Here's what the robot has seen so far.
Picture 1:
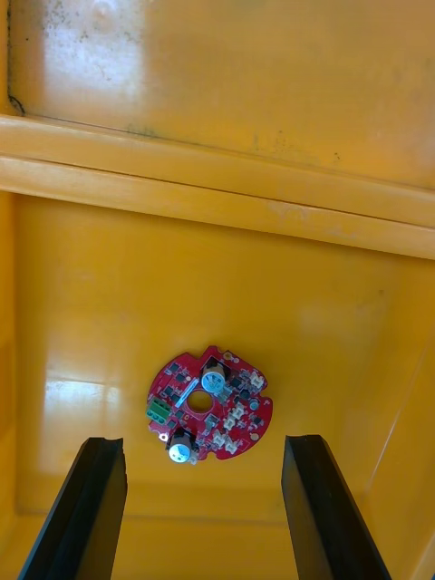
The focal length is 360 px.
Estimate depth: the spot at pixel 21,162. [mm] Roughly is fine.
149 mm
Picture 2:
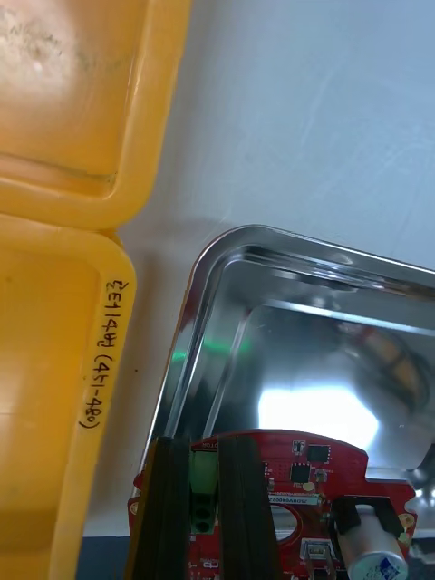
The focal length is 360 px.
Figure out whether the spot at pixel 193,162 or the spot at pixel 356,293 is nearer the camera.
the spot at pixel 193,162
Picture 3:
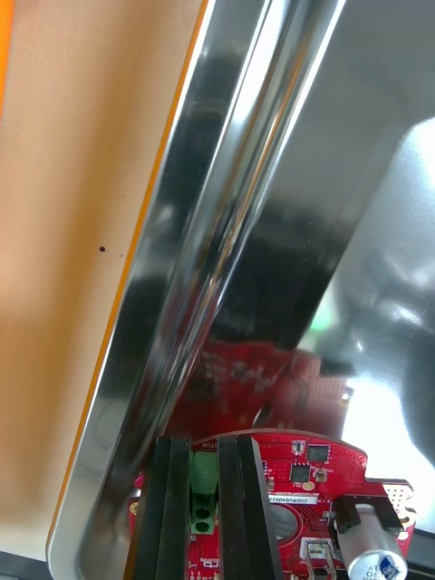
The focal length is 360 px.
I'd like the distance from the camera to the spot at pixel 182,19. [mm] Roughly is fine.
89 mm
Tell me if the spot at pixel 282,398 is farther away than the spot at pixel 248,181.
yes
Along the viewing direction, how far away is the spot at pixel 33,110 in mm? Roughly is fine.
98 mm
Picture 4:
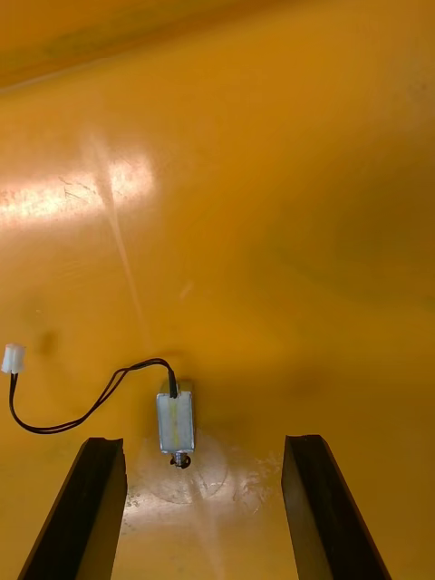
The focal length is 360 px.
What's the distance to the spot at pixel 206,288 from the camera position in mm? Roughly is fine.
115 mm
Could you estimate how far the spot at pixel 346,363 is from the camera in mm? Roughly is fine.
119 mm
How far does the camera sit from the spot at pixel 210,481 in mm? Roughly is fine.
128 mm
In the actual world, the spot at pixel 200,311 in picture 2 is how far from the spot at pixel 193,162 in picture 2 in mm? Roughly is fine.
95 mm
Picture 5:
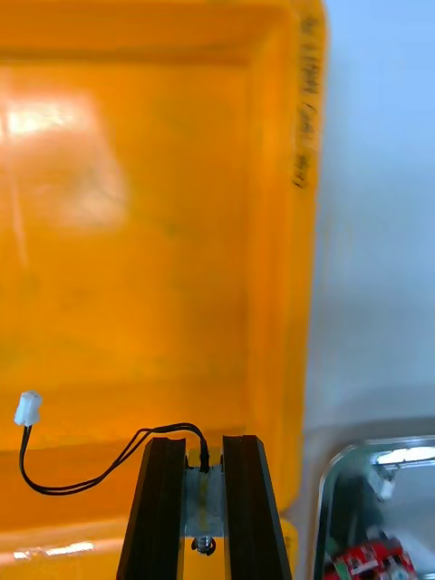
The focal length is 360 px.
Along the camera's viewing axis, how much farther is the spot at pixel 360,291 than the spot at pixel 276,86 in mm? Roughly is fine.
92 mm
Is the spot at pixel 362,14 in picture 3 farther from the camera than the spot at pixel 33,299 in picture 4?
no
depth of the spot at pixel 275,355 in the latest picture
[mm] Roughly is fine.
212 mm
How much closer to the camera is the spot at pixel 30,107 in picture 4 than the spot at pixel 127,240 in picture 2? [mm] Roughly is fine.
123 mm
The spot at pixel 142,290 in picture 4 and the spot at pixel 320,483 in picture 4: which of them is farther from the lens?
the spot at pixel 142,290 in picture 4
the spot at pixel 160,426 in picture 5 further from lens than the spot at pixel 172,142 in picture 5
yes
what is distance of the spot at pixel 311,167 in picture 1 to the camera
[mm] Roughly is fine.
221 mm
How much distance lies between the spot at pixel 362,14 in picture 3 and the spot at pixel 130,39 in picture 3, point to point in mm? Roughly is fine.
58 mm
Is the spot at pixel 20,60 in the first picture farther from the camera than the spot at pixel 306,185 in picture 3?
yes
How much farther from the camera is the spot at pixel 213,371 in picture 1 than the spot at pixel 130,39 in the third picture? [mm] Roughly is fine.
150 mm
